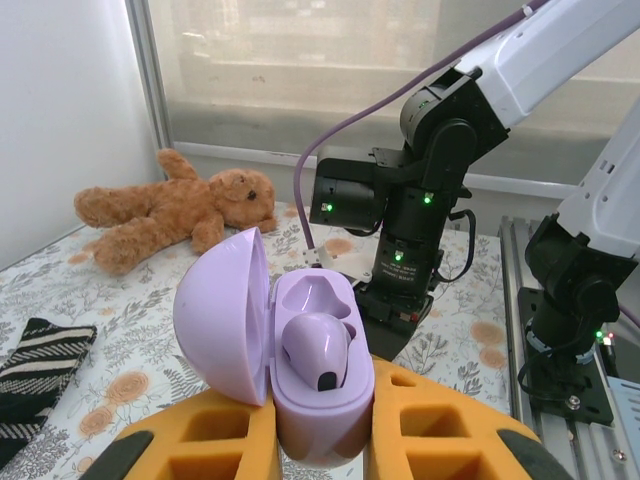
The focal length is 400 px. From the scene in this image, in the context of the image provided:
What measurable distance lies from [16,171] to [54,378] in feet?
1.365

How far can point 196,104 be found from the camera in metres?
0.896

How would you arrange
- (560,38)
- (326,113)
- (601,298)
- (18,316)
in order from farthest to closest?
(326,113) → (18,316) → (601,298) → (560,38)

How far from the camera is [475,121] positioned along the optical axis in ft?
0.971

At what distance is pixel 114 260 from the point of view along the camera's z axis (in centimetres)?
54.4

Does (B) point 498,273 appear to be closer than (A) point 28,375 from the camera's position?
No

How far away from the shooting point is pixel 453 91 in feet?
0.949

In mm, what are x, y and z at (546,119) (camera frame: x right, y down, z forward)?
(402, -210, 679)

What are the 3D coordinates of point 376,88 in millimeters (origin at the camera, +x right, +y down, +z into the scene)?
(116, -290, 750)

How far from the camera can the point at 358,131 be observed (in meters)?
0.800

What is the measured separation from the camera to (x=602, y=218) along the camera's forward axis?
339 millimetres

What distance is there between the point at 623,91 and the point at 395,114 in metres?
0.365

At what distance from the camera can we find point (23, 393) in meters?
0.383

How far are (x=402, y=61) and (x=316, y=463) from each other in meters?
0.751

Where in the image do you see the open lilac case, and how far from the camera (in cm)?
[221, 320], 6.9 cm

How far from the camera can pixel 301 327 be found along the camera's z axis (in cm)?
7.6

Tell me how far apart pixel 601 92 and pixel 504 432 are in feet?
2.538

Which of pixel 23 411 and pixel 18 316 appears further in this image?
pixel 18 316
